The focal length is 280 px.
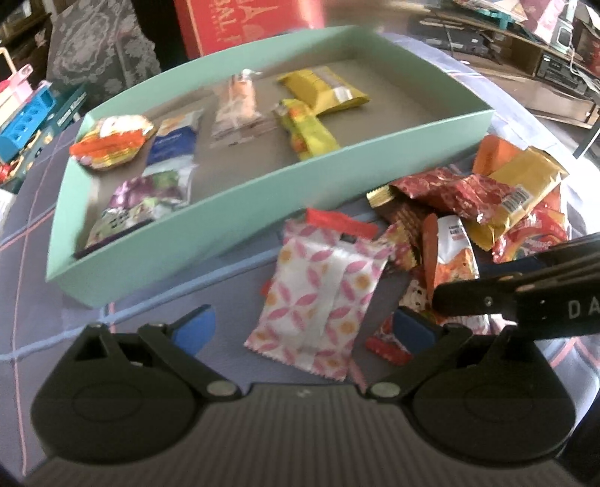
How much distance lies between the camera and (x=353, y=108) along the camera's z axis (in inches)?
10.48

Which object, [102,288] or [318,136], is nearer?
[102,288]

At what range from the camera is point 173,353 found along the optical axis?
0.241 feet

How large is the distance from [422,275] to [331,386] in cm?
12.7

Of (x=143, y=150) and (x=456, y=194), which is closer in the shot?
(x=456, y=194)

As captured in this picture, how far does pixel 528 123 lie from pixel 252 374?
445 mm

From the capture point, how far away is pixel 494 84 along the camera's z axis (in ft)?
1.08

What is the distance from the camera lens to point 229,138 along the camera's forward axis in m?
0.23

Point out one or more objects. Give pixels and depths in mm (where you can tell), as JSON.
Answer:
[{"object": "cloth", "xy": [49, 195]}, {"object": "pink-and-white packet", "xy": [319, 296], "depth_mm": 150}, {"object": "tray", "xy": [233, 210], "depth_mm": 161}]

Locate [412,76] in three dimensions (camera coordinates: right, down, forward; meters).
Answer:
(0.125, -0.187, 0.261)

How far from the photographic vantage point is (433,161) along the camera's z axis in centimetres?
20.9

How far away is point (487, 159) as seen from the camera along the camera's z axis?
203 mm

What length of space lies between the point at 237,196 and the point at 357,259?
75 mm

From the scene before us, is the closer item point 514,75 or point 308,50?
point 308,50

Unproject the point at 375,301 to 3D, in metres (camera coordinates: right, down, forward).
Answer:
(0.046, 0.039, 0.168)

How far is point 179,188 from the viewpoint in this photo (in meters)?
0.20

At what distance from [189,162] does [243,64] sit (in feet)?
0.54

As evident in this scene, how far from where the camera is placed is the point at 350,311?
14.6cm
